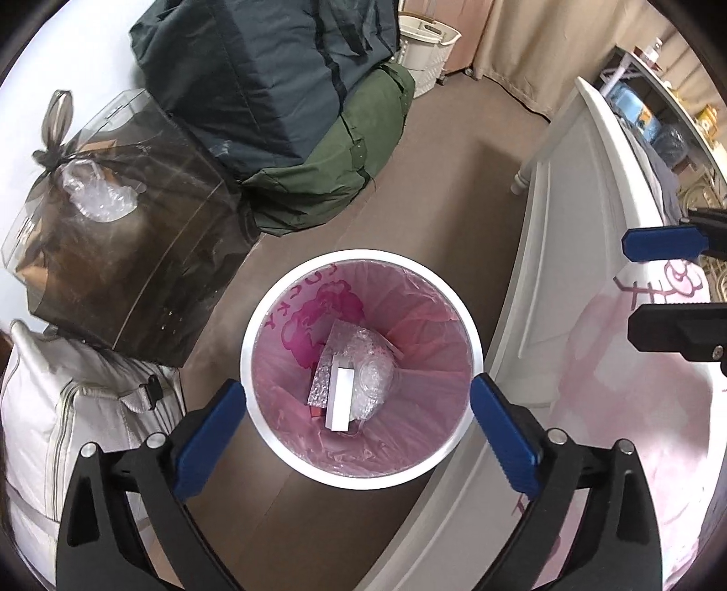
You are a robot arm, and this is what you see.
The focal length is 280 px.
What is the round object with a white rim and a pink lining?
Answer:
It is a waste bin lined with a pink plastic bag.
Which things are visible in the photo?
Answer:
A lined bin, several bags, white furniture, a curtain, a shelf with assorted items, and gripper fingers
Compute the depth of the spot at 123,354 in camera coordinates. Round it.
Answer:
30cm
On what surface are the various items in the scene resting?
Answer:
A brown indoor floor
How far back from the lens is the flat white box located at 341,400? Round it.
Answer:
42cm
How far off is the crinkled pink plastic bag located at 422,400 from the spot located at 325,377? Round it.
Answer:
16cm
Which is farther from the spot the photo was taken from, the crinkled pink plastic bag located at 422,400 or the spot located at 325,377?
Answer:
the spot located at 325,377
